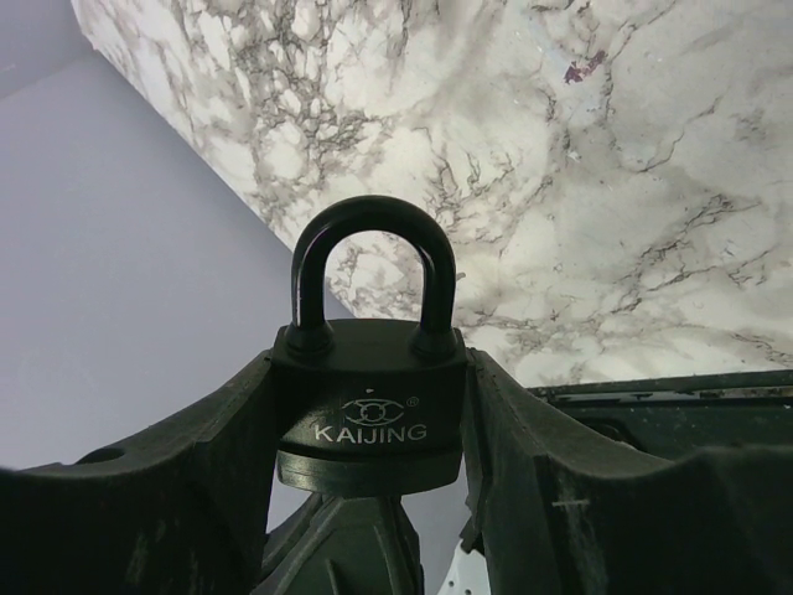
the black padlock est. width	5 cm.
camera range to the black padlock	13 cm.
